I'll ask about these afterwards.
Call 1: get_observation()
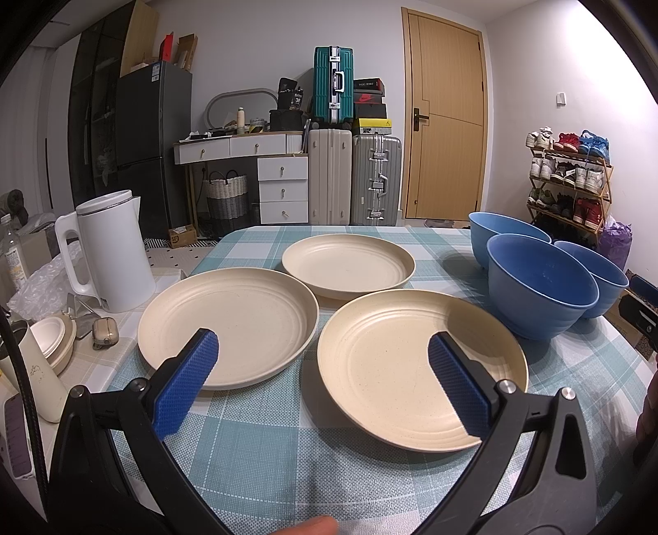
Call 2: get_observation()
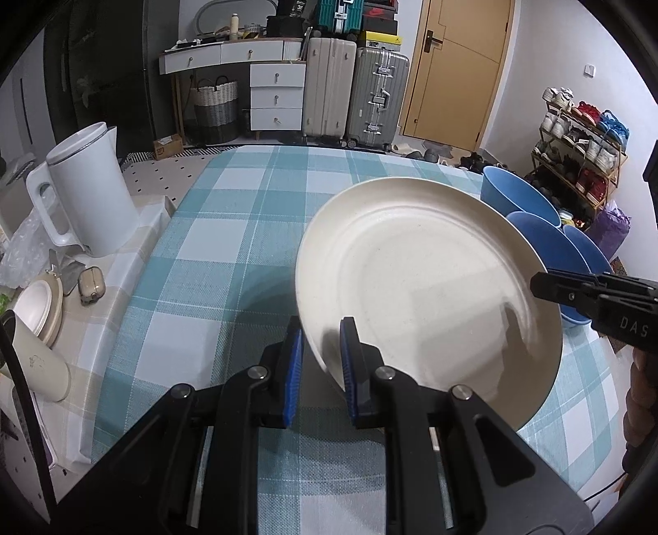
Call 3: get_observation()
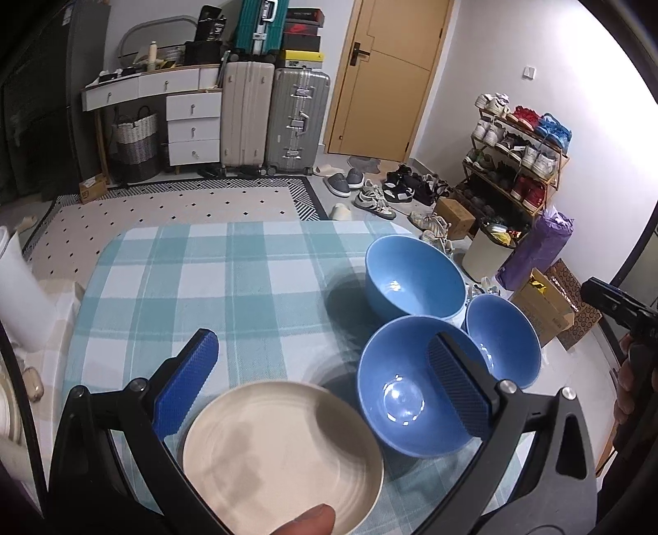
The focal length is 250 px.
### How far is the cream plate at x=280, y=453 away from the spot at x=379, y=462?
12.0 cm

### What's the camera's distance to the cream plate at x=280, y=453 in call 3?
23.3 cm

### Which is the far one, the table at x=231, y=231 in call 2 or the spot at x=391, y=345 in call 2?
the table at x=231, y=231 in call 2

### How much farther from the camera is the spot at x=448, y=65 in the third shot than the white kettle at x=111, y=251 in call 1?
163.1 cm

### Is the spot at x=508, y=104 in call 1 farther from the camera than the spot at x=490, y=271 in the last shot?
yep

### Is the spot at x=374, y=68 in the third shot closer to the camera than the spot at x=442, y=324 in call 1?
nope

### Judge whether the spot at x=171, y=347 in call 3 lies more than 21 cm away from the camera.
yep

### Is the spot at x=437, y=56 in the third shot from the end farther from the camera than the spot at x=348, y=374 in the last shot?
yep

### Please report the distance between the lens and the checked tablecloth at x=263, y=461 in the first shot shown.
14.3 cm

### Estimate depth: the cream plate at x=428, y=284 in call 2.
17.0 cm

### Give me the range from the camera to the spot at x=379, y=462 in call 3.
21.5 cm

